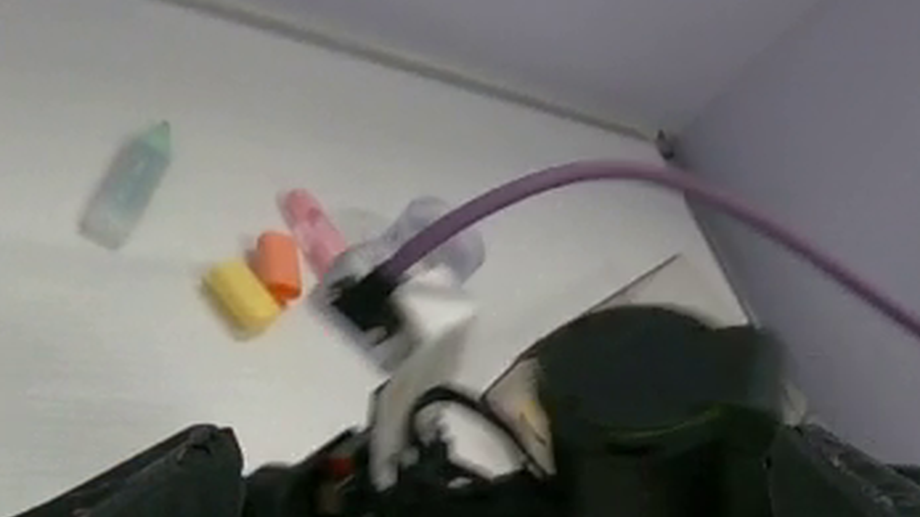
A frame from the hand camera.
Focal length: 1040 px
Q1. how much to nudge the hand left or right for the yellow eraser
A) 16.0 centimeters to the left
B) 16.0 centimeters to the right
A1. A

Q2. Report the distance the yellow eraser lies ahead of the fingertips along the gripper's heading.
A) 29.0 centimeters
B) 43.7 centimeters
A2. A

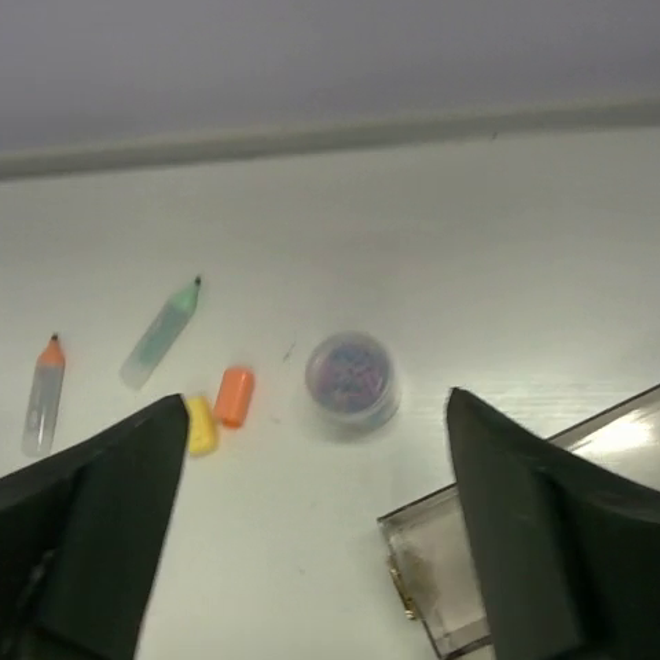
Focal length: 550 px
Q3. how much to nudge the hand left or right for the orange eraser @ (237, 388)
A) 6.8 centimeters to the left
B) 6.8 centimeters to the right
A3. A

Q4. Report the distance the orange eraser @ (237, 388) lies ahead of the fingertips along the gripper's heading.
A) 25.2 centimeters
B) 15.1 centimeters
A4. B

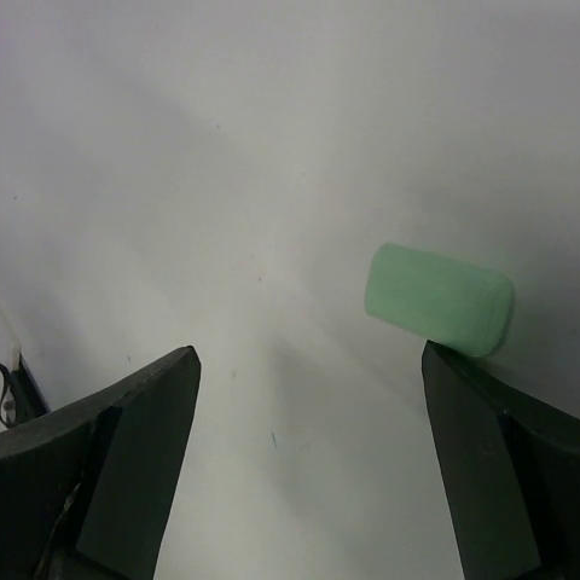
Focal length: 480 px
Q5. how much to nudge the hand left or right for the small green eraser
A) 4.2 centimeters to the left
B) 4.2 centimeters to the right
A5. B

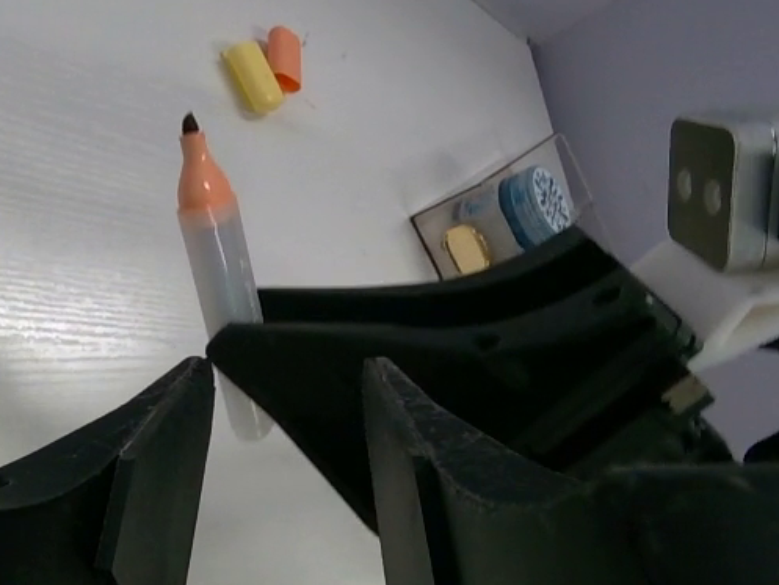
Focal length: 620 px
Q6. how much to nudge the hand left or right for the yellow eraser @ (245, 57)
A) 3.1 centimeters to the right
B) 3.1 centimeters to the left
A6. B

